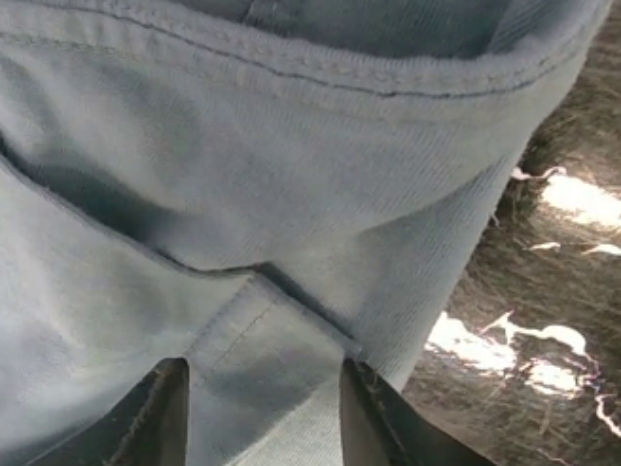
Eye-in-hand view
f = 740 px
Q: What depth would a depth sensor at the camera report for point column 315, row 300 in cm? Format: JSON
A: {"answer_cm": 14.0}
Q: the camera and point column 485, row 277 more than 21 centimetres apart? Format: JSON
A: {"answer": false}
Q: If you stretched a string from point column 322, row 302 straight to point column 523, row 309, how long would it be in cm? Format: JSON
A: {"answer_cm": 3.9}
